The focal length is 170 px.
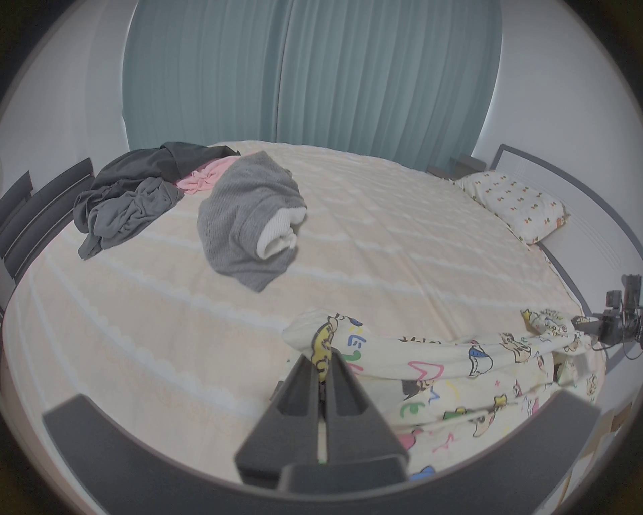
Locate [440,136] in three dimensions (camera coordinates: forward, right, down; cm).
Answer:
(108.9, 101.4, -102.2)

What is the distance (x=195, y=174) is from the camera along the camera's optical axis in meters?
0.35

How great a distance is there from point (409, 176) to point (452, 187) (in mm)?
359

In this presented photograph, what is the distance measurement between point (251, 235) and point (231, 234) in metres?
0.02

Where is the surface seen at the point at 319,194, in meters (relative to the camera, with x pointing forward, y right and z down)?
(0.393, -0.003, -0.146)

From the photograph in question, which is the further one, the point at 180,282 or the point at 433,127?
the point at 433,127

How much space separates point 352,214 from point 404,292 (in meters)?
0.19

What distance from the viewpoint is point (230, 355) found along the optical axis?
0.13 m

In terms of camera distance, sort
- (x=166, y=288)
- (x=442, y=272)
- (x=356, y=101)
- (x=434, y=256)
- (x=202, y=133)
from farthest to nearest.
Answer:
(x=202, y=133)
(x=356, y=101)
(x=434, y=256)
(x=442, y=272)
(x=166, y=288)

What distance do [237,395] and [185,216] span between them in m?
0.31

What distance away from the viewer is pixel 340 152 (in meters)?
0.91

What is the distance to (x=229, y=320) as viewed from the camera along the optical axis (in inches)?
5.99

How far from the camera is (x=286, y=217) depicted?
8.06 inches

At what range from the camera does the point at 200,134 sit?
109.7 cm

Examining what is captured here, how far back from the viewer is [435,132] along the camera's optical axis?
1.07m

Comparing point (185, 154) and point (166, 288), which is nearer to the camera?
point (166, 288)

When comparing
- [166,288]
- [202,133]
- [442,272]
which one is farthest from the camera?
[202,133]

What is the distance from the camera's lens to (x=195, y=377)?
0.11m

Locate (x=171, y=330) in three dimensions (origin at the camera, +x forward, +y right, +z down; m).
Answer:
(0.129, -0.145, 0.071)

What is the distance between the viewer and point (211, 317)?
15.0 centimetres

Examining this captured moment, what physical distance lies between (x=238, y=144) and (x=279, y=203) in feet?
3.23

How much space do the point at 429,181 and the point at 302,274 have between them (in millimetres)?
974

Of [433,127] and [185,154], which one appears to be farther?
[433,127]
